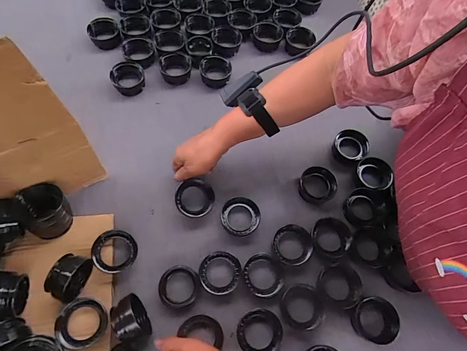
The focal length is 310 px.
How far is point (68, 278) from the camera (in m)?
0.45
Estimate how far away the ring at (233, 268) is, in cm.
51.0
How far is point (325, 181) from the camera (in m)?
0.56
